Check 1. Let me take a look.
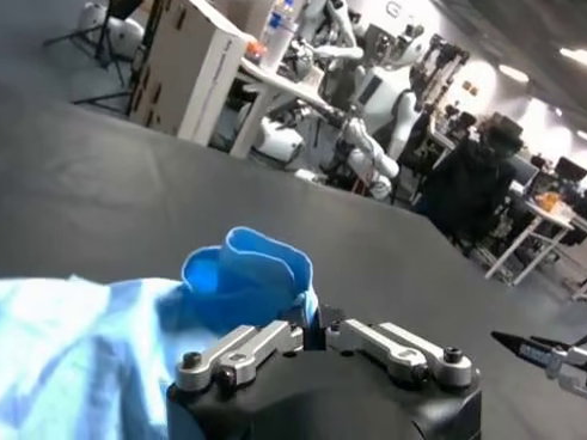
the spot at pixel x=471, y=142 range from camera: 2.87 metres
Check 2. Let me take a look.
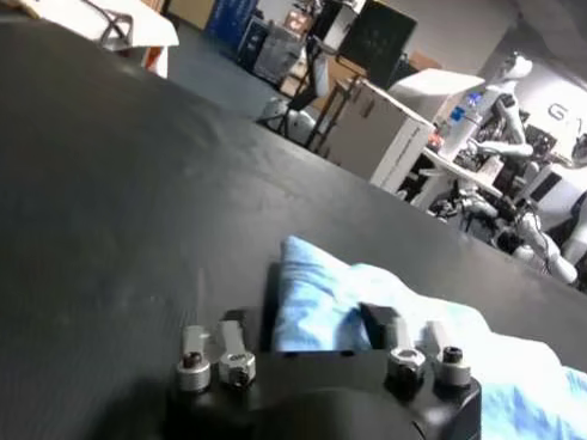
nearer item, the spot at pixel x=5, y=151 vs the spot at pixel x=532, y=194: the spot at pixel x=5, y=151
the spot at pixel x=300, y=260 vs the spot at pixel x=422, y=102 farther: the spot at pixel x=422, y=102
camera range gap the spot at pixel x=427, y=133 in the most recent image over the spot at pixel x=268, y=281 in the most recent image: 1.04 metres
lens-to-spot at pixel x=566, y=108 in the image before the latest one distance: 5.47 metres
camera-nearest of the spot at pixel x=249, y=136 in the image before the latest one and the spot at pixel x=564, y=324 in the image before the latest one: the spot at pixel x=249, y=136 in the image before the latest one
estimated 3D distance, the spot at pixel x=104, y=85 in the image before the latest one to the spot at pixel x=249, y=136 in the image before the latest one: 1.63 metres
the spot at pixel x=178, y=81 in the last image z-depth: 3.65 metres
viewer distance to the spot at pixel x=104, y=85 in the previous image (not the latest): 2.69 metres
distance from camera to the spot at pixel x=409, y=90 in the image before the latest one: 2.01 metres
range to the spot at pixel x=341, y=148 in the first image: 2.30 metres
